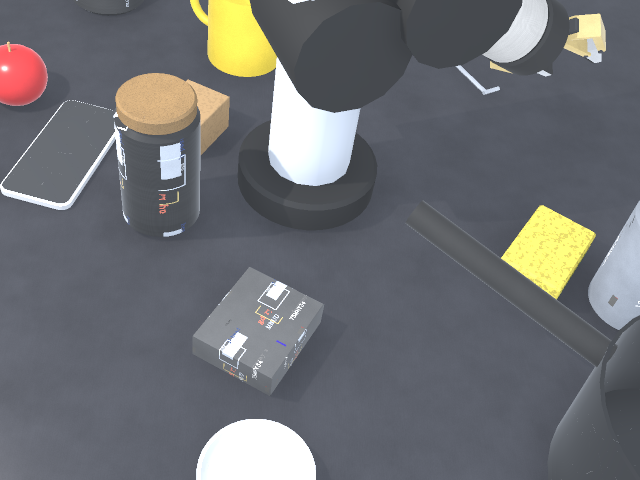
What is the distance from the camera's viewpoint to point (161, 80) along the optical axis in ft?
2.146

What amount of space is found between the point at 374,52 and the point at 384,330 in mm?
234

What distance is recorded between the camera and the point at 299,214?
729 millimetres

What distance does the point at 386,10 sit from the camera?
0.595 m

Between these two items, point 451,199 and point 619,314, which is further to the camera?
point 451,199

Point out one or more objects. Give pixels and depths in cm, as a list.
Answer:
- sponge (549, 250): 72.5 cm
- jar (158, 153): 64.0 cm

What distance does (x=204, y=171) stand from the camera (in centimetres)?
78.6

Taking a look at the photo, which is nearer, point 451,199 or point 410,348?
point 410,348

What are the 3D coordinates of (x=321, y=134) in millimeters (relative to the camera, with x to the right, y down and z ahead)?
(1, -92, 693)

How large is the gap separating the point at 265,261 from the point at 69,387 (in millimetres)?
203

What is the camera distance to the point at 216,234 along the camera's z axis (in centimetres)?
73.2

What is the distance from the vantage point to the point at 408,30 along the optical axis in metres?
0.604

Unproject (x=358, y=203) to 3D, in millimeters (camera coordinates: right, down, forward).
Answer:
(36, -34, 747)

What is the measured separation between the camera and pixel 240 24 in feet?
2.768

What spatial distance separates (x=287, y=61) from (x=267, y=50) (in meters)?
0.275

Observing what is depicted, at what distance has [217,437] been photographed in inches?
22.88

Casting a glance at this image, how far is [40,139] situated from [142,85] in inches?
7.28

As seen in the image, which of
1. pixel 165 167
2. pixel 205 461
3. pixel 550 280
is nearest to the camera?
pixel 205 461
